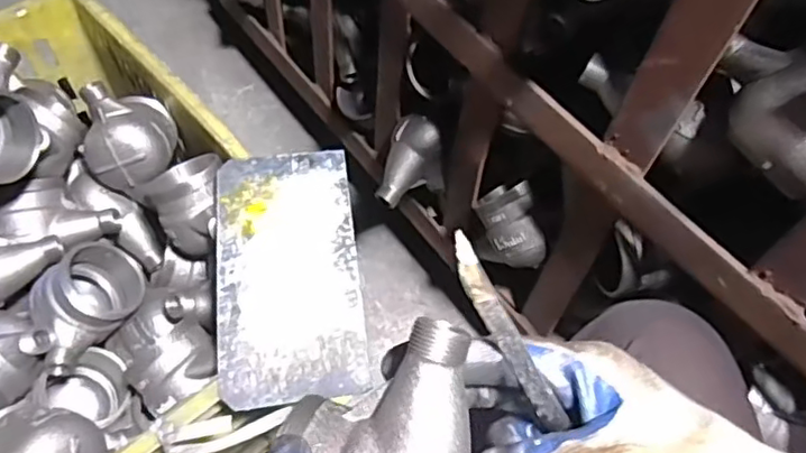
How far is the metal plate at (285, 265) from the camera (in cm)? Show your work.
Opposite edges: (269, 155), (297, 401)
Physical size ≈ 21.7 cm
Size in pixels = √((297 - 269)² + (401 - 155)²) = 248 px
Focal length ≈ 670 px
Distance = focal length × physical size / size in pixels = 670 × 21.7 / 248 = 58.6 cm
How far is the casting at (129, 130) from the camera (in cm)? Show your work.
Opposite edges: (125, 96), (125, 192)
Physical size ≈ 10.1 cm
Size in pixels = 192 - 96 = 96 px
Distance = focal length × physical size / size in pixels = 670 × 10.1 / 96 = 70.5 cm
